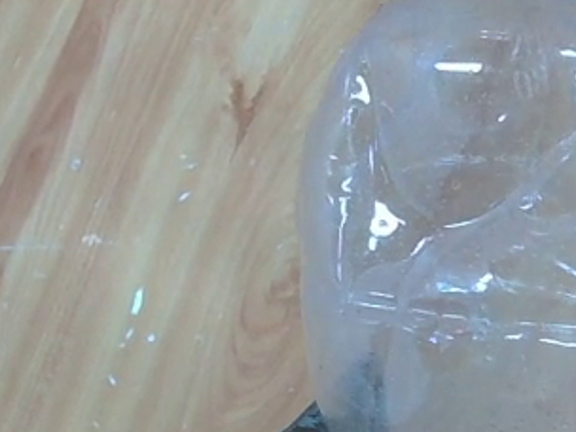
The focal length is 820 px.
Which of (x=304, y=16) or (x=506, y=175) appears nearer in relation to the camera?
(x=506, y=175)

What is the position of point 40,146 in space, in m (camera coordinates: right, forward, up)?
(-0.081, 0.313, 0.023)

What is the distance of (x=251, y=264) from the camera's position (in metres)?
0.28

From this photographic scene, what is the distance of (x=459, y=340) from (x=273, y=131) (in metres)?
0.21

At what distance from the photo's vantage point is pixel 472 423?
0.286 feet

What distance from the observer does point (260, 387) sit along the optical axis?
0.27 meters

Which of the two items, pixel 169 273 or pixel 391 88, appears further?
pixel 169 273

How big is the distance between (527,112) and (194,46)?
0.762 ft

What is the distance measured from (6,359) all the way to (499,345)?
0.24m

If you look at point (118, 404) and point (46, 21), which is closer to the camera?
point (118, 404)

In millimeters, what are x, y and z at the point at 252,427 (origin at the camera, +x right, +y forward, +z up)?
(-11, 268, -68)

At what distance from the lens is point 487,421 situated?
0.09 meters

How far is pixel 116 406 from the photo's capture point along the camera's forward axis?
281 mm

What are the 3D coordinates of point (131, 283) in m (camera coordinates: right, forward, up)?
(-0.049, 0.291, -0.023)

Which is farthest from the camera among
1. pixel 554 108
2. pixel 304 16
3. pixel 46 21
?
pixel 46 21

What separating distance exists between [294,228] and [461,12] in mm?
192

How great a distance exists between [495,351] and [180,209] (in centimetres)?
21.5

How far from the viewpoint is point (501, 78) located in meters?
0.09

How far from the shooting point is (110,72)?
1.031ft

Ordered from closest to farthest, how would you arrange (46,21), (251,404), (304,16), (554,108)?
(554,108), (251,404), (304,16), (46,21)

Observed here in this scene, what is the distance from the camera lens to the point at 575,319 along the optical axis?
0.08 metres

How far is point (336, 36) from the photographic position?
29.7 centimetres

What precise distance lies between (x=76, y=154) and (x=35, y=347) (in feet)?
0.22
